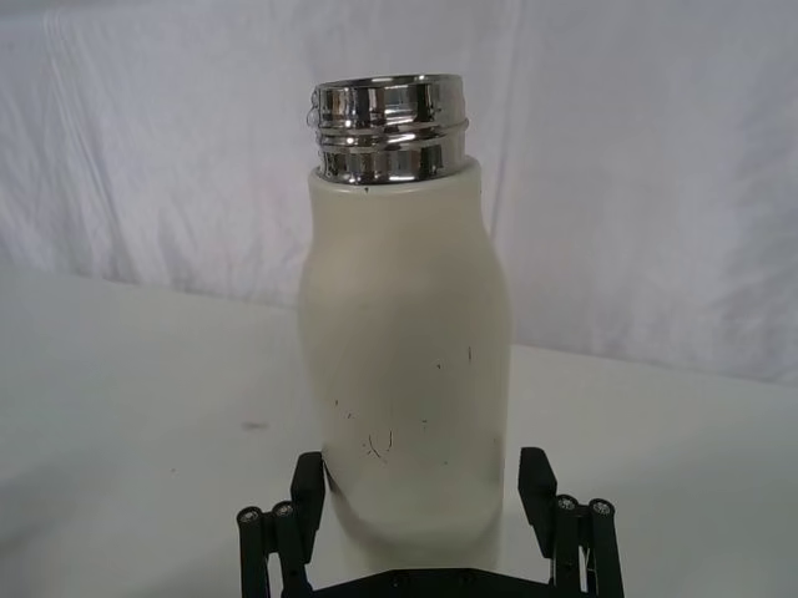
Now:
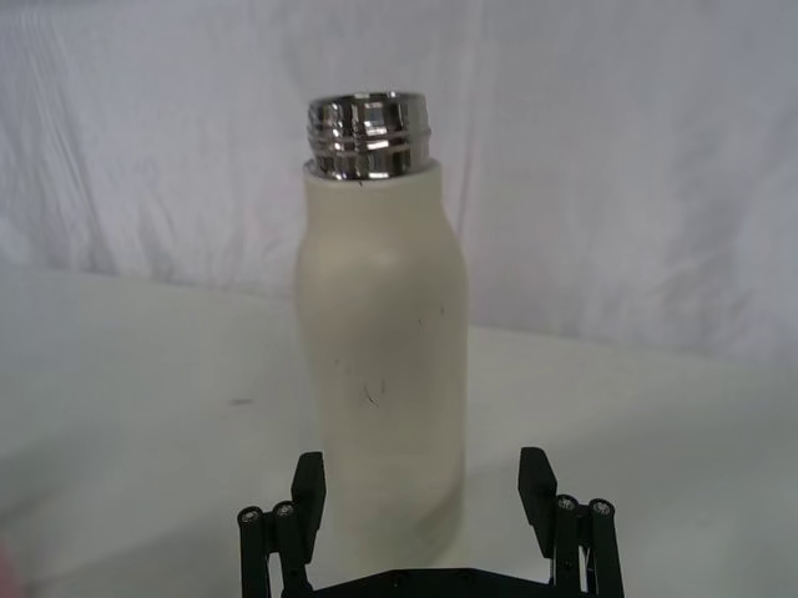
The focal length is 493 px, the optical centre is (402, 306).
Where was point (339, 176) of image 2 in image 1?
[352, 178]
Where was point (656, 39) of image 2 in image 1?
[721, 24]
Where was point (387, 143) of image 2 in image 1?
[412, 137]
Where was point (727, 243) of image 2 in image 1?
out of view
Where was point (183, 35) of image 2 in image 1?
[203, 34]
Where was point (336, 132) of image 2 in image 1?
[348, 123]
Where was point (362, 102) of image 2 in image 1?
[382, 86]
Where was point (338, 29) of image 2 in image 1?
[363, 23]
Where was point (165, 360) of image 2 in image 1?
[176, 376]
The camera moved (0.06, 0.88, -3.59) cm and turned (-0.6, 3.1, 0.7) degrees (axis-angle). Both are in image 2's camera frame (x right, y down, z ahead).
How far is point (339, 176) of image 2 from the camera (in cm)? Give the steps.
Match in image 1: (352, 178)
Lens distortion: small
Corrected for the turn = (352, 178) rotated by (0.6, -3.1, -0.7) degrees = (323, 172)
Shift in x = 323 - 339 = -16 px
Pixels from centre = 323 - 402 = -79 px
Depth = (focal length · move right - pixels from centre · move ahead) / shift = (493 · 0.06 - (-79) · (-3.59)) / (-16) = (29.58 - 283.61) / (-16) = -254.03 / (-16) = 15.9 cm
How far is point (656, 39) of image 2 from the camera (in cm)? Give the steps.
Match in image 1: (721, 24)
Lens distortion: small
Corrected for the turn = (721, 24) rotated by (0.6, -3.1, -0.7) degrees = (683, 23)
Shift in x = 683 - 656 = 27 px
Pixels from centre = 683 - 402 = 281 px
Depth = (focal length · move right - pixels from centre · move ahead) / shift = (493 · 0.06 - 281 · (-3.59)) / 27 = (29.58 - (-1008.79)) / 27 = 1038.37 / 27 = 38.5 cm
